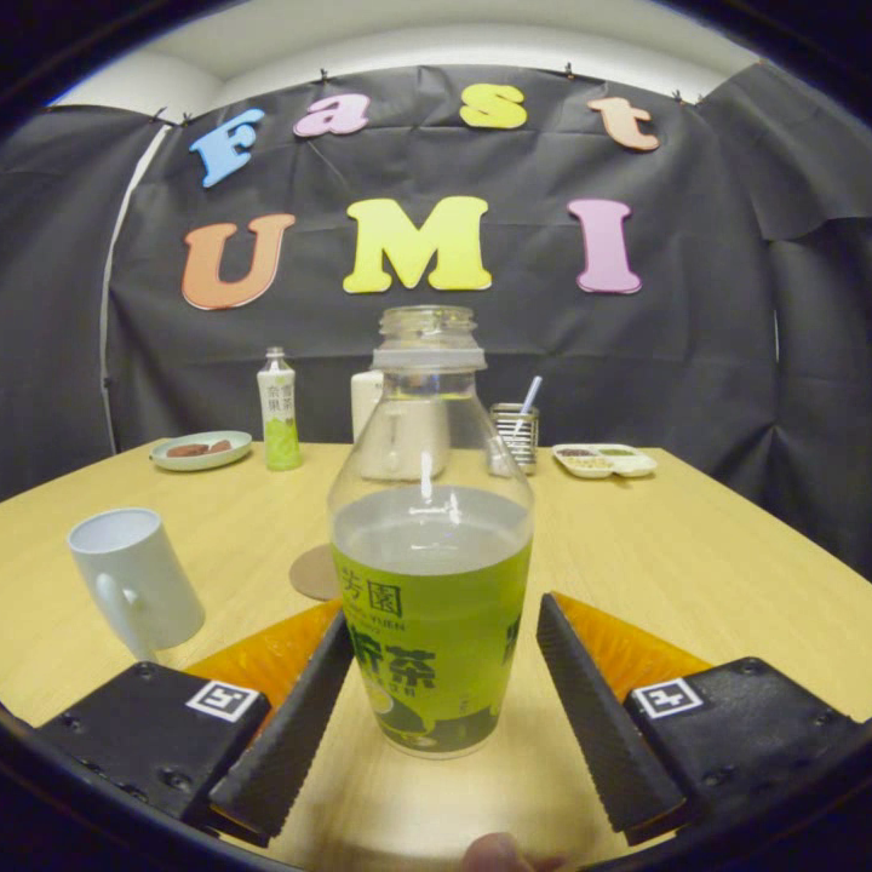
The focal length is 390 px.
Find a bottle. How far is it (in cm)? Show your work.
Location: (431, 492)
Edge pixels: (332, 532), (532, 532)
Span in pixels = 532 - 332 = 200 px
True span ≈ 5.1 cm
Distance = focal length · true span / span in pixels = 390 · 5.1 / 200 = 9.9 cm
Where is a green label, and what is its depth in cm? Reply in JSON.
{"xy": [431, 621], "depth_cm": 8.7}
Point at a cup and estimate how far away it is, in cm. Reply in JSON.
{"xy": [125, 540], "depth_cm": 16.2}
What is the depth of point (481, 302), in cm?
79.4
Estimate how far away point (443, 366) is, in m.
0.097
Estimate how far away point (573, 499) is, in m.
0.473
